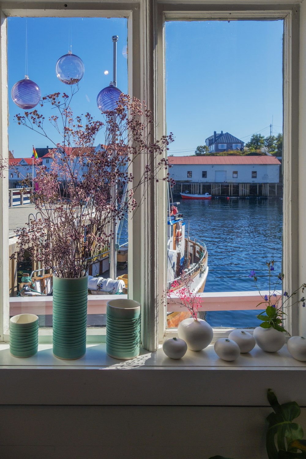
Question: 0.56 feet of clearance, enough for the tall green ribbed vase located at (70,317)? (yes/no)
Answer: Yes.

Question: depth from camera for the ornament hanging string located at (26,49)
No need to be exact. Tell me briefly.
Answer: Depth: 5 feet.

